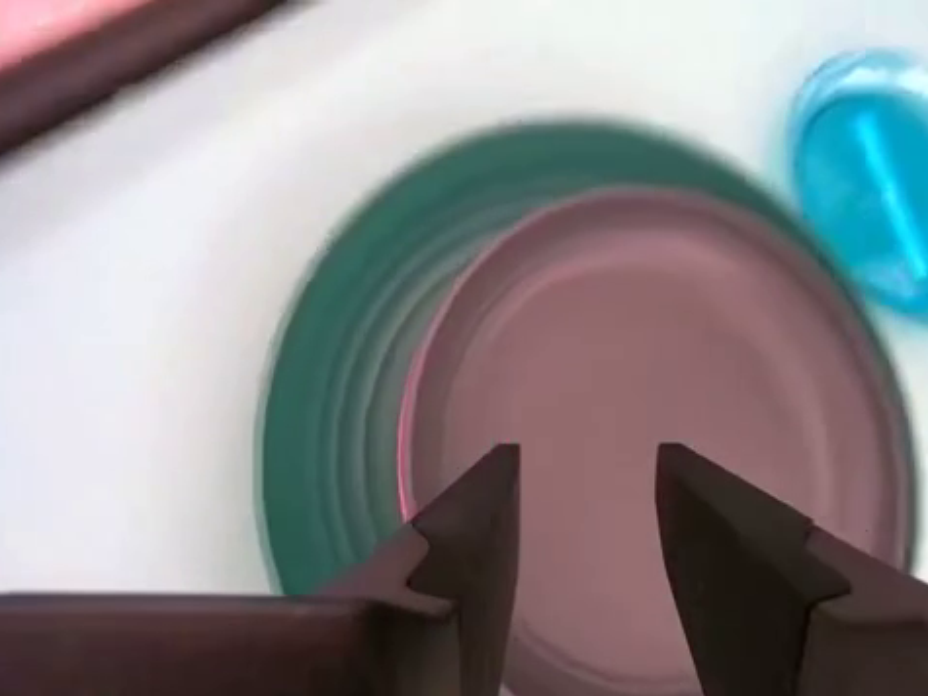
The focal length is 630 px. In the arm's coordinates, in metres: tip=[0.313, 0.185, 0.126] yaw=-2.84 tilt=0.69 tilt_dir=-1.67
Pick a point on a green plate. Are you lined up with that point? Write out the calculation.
Green plate: pixel (401, 247)
Spot straight below the gripper: (449, 506)
Error right in the picture: about -0.025 m
Error up in the picture: about 0.081 m
Picture right, in the arm's axes = (cos(yaw), sin(yaw)) = (cos(-2.84), sin(-2.84)) = (-0.955, -0.297)
Picture up, in the arm's axes = (-sin(yaw), cos(yaw)) = (0.297, -0.955)
Move = error right * picture right + error up * picture up = -0.025 * (-0.955, -0.297) + 0.081 * (0.297, -0.955) = (0.048, -0.070) m
Goal = tip + move = (0.313, 0.185) + (0.048, -0.070) = (0.361, 0.115) m
Distance to move = sqrt(0.048^2 + (-0.070)^2) = 0.085 m
Lined up (within 0.02 m)? 0.085 >= 0.02, so no
